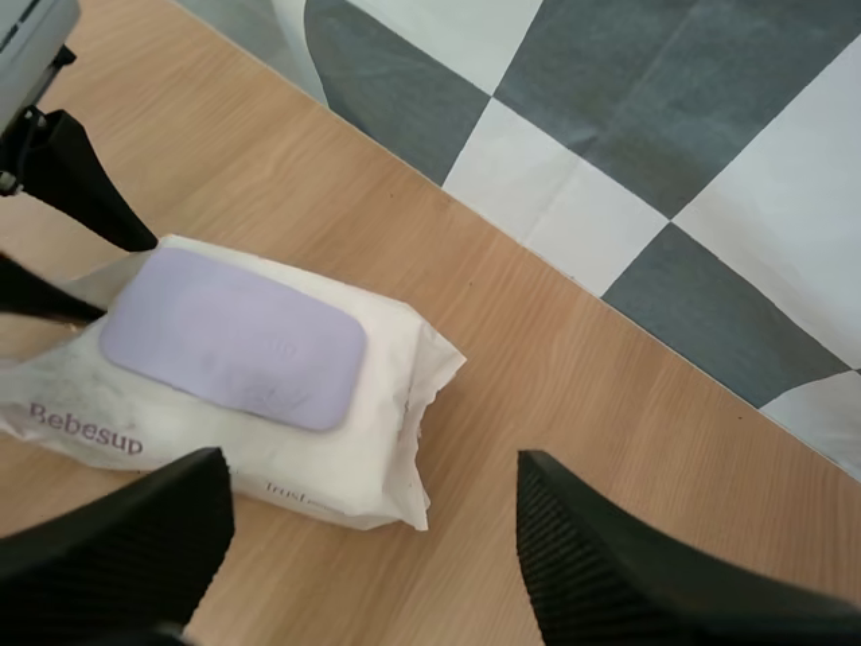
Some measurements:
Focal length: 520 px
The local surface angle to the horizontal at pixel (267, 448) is 19°.
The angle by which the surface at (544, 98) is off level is 75°.
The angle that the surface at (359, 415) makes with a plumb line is 85°.
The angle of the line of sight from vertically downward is 31°.
